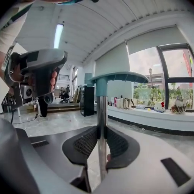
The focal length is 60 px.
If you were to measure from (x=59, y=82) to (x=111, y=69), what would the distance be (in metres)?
8.319

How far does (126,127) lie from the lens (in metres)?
1.150

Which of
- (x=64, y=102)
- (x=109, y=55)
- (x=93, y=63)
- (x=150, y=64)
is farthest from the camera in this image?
(x=64, y=102)

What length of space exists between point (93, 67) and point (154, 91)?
2835 mm

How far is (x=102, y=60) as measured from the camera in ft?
7.837

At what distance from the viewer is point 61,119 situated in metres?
1.604

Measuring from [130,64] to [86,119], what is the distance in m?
2.162

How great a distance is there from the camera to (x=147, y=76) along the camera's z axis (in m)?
1.122

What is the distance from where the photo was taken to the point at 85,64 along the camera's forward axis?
11.336ft

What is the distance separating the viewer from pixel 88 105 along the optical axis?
2.088 metres

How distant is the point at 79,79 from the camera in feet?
14.299

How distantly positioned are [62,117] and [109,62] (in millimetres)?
2696

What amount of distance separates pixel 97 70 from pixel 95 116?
212.0cm

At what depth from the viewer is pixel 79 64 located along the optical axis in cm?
350.9

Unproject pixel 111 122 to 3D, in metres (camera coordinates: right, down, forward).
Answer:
(0.384, 0.708, 1.466)

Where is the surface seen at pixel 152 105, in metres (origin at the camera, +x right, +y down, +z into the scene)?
(1.372, 0.213, 1.047)

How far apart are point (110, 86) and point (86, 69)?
218.5cm

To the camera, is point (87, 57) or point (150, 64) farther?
point (87, 57)

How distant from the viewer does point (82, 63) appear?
3576 mm

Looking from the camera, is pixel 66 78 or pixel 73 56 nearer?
pixel 73 56

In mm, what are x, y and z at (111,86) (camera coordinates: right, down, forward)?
(513, -381, 2016)

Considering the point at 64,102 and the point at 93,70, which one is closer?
the point at 93,70

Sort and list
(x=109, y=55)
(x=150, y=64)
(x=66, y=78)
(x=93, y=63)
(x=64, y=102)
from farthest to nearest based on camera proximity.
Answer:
(x=66, y=78), (x=64, y=102), (x=93, y=63), (x=109, y=55), (x=150, y=64)
